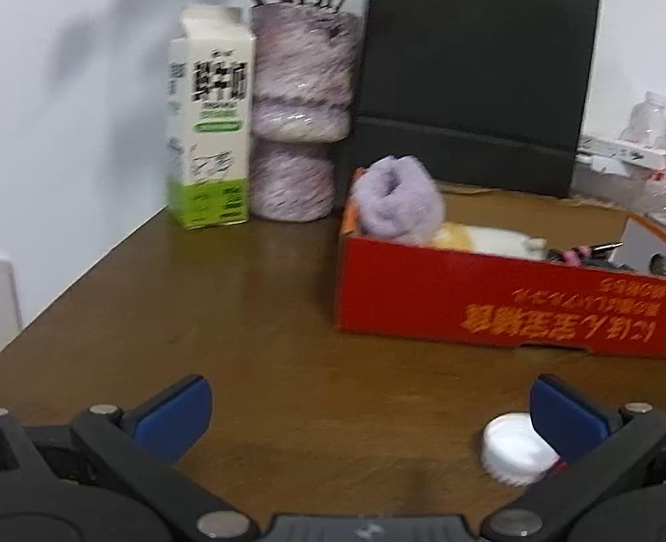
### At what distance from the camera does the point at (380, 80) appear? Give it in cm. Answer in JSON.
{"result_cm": 50.0}

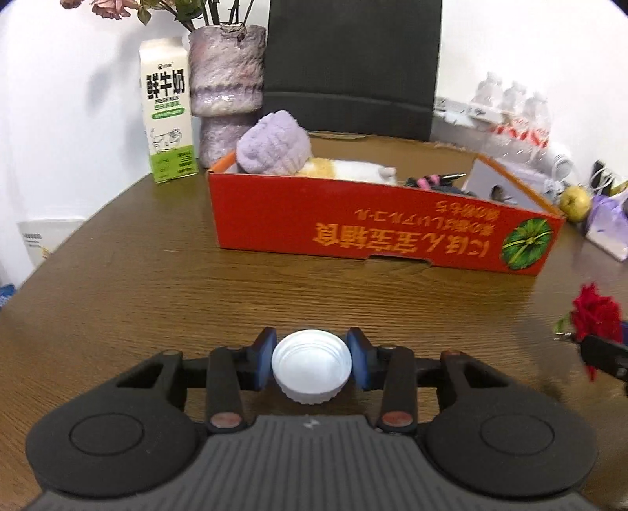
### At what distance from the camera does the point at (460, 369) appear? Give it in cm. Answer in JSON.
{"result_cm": 8.3}

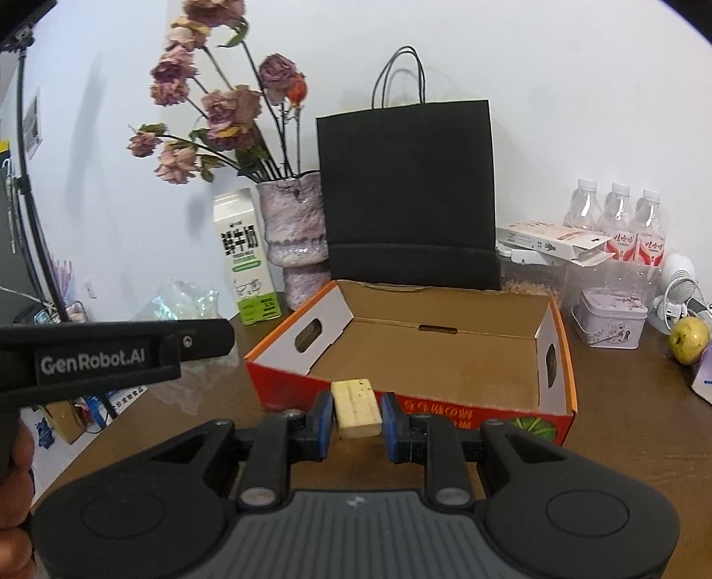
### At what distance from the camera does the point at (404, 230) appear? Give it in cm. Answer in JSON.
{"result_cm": 45.0}

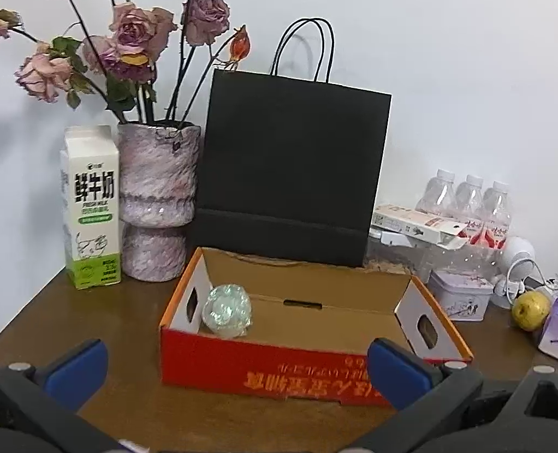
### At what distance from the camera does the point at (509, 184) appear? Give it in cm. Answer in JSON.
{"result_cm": 70.3}

